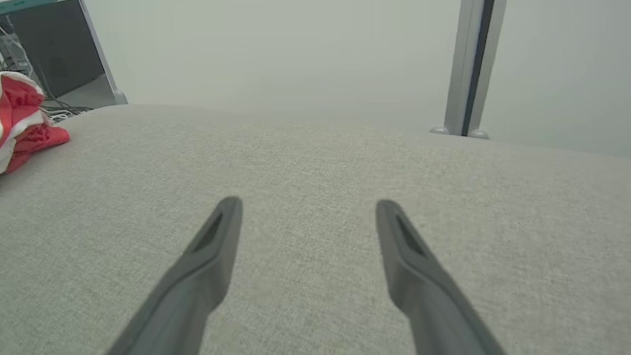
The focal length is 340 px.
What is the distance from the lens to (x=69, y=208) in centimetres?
29.9

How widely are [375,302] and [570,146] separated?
1.915 ft

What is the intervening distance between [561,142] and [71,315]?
717 millimetres

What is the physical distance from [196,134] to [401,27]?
0.416 metres

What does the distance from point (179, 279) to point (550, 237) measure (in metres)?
0.242

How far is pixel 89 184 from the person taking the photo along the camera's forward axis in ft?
1.088

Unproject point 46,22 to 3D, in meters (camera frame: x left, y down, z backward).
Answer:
(1.307, -0.755, -1.620)

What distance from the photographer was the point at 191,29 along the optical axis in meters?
0.812

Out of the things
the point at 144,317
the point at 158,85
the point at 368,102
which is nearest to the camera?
the point at 144,317

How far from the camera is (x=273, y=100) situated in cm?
81.1

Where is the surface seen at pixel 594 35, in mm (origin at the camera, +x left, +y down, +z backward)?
(-417, -213, -498)

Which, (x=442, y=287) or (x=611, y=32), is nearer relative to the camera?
(x=442, y=287)

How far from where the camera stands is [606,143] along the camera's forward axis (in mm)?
557

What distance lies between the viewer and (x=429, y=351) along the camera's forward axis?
2.69 inches

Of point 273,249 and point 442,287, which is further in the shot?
point 273,249

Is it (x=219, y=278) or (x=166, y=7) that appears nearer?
(x=219, y=278)

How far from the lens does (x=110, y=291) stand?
0.216 meters

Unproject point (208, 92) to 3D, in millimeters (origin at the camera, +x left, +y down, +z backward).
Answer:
(279, -222, -892)

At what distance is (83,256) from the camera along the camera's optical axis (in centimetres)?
24.6

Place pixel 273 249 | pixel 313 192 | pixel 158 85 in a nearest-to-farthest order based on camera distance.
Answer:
pixel 273 249
pixel 313 192
pixel 158 85

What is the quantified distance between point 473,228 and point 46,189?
395 millimetres

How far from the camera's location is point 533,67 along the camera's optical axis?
55.5cm

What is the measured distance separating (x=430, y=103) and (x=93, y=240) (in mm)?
589
